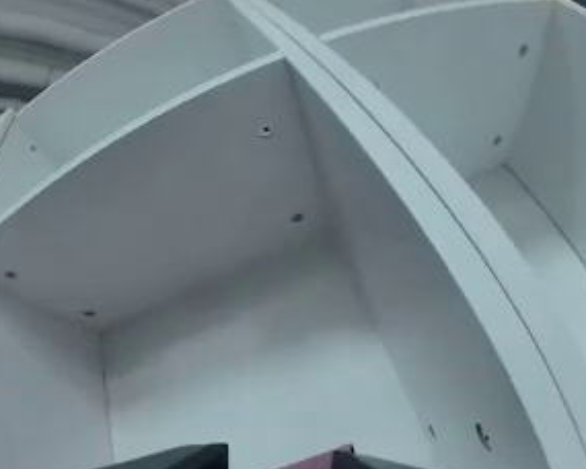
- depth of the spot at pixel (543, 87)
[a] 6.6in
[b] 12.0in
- b
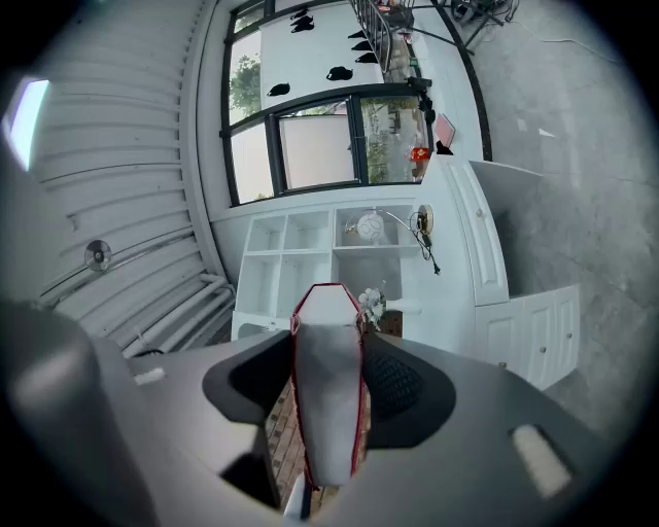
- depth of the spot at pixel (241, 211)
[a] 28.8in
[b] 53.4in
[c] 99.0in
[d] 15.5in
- b
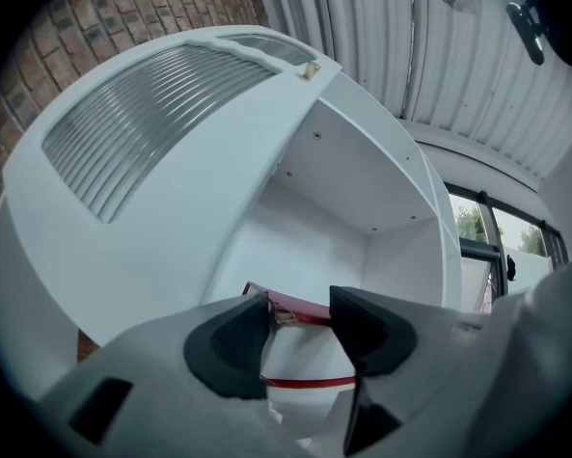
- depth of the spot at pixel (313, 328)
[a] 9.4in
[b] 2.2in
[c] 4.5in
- c
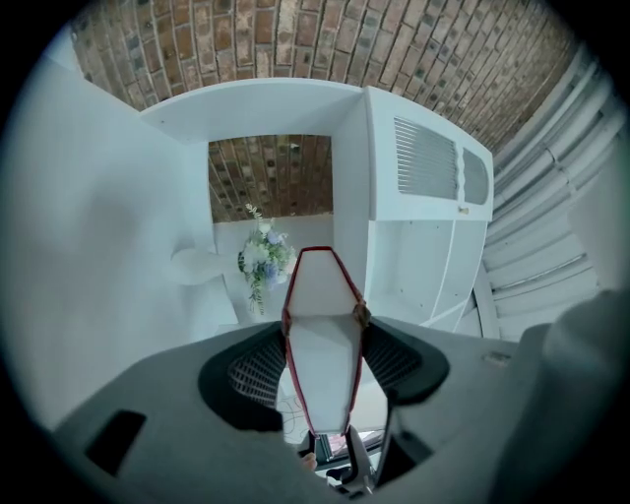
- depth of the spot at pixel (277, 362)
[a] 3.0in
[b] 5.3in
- a
